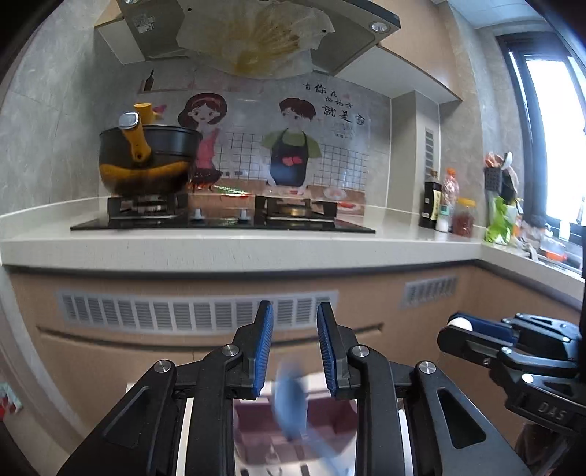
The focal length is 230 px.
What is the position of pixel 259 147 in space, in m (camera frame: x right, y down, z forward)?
(-0.136, -0.399, 0.832)

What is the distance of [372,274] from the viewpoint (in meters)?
0.446

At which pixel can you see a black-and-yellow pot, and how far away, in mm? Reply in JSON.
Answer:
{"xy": [146, 161], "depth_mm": 383}

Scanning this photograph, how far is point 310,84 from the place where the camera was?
2.669 feet

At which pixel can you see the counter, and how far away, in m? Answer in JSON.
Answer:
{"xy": [256, 245], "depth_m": 0.331}

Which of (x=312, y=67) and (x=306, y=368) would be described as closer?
(x=306, y=368)

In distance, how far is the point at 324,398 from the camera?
11.41 inches

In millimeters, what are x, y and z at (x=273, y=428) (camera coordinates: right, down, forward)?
(-33, 301, 283)

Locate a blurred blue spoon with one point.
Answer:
(289,406)

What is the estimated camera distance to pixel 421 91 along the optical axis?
0.775 metres

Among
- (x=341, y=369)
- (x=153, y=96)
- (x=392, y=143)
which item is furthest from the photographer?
(x=392, y=143)

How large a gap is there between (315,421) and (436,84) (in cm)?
125.1

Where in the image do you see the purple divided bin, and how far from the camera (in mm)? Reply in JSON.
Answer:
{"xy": [329, 420], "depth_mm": 307}

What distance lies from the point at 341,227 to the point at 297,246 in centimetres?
17.7

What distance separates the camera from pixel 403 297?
50.0 cm

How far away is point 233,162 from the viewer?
2.676 feet

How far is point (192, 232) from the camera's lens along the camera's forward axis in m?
0.318

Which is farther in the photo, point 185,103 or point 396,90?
point 396,90

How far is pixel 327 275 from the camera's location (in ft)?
1.349

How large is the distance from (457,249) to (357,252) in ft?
1.158

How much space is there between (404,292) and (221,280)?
0.419 m
